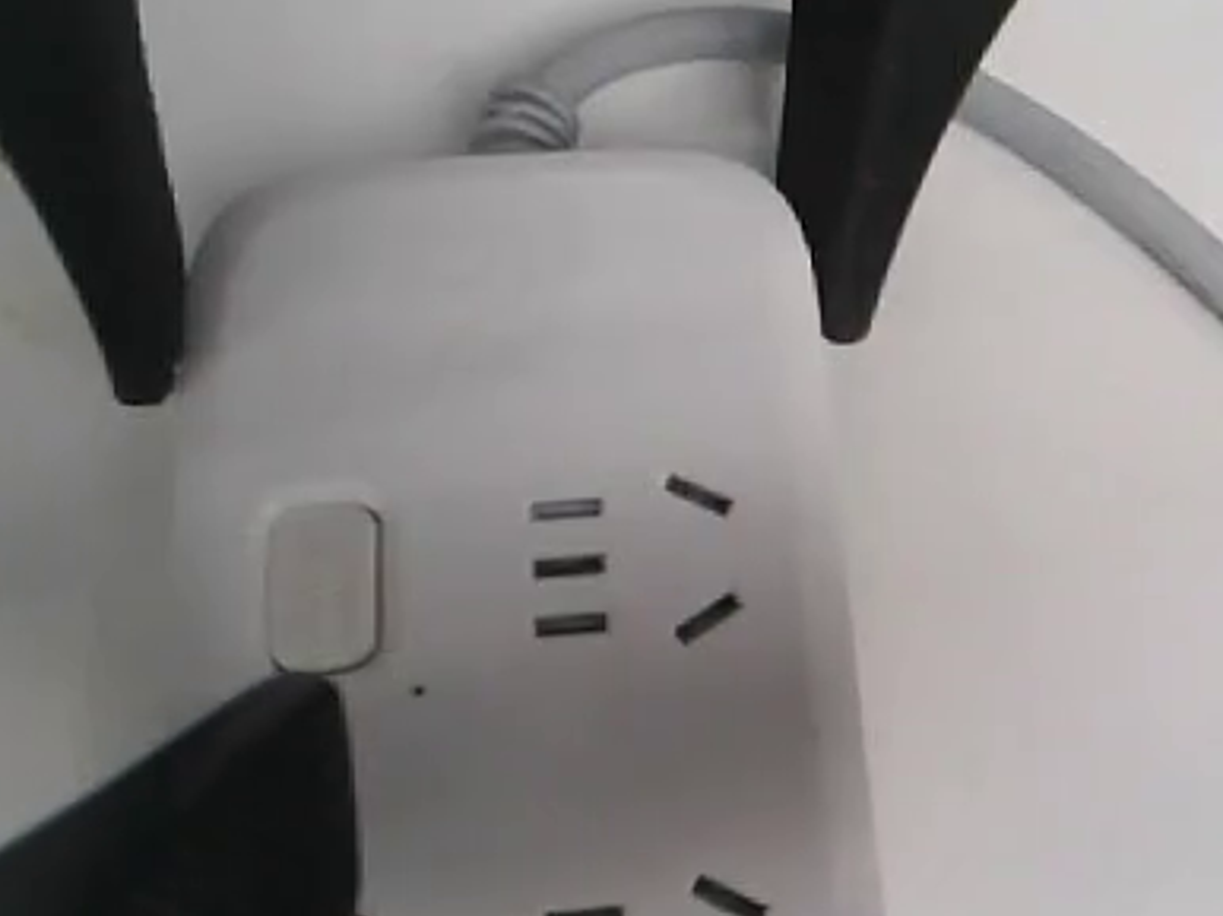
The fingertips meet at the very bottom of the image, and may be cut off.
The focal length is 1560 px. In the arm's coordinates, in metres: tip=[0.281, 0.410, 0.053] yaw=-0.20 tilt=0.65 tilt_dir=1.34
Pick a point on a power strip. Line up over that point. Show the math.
Power strip: at (508, 400)
Where the gripper would land: (781, 885)
Offset right in the picture ≈ -0.030 m
Offset up in the picture ≈ 0.050 m
Picture right, in the arm's axes = (cos(yaw), sin(yaw)) = (cos(-0.20), sin(-0.20)) = (0.980, -0.199)
Picture up, in the arm's axes = (-sin(yaw), cos(yaw)) = (0.199, 0.980)
Move = offset right × picture right + offset up × picture up = -0.030 × (0.980, -0.199) + 0.050 × (0.199, 0.980) = (-0.019, 0.055) m
Goal = tip + move = (0.281, 0.410) + (-0.019, 0.055) = (0.262, 0.465) m
Length of the move = √((-0.019)² + 0.055²) = 0.058 m
Already lined up (within 0.02 m)? 0.058 ≥ 0.02, so no
